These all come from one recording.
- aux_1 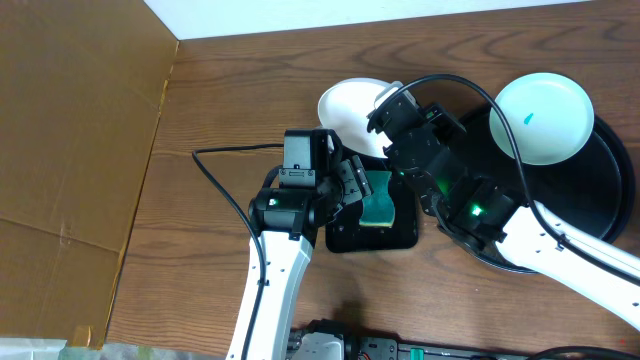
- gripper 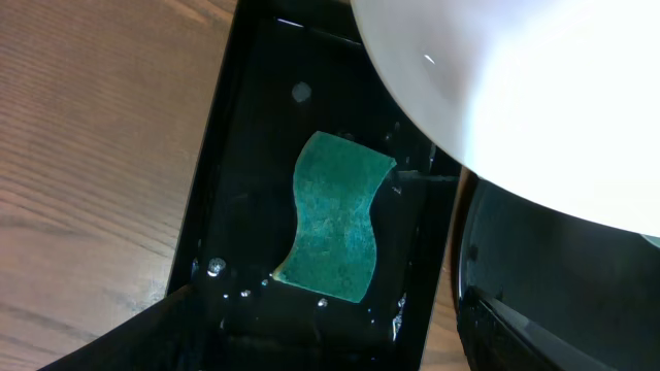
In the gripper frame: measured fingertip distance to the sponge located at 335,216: 153mm
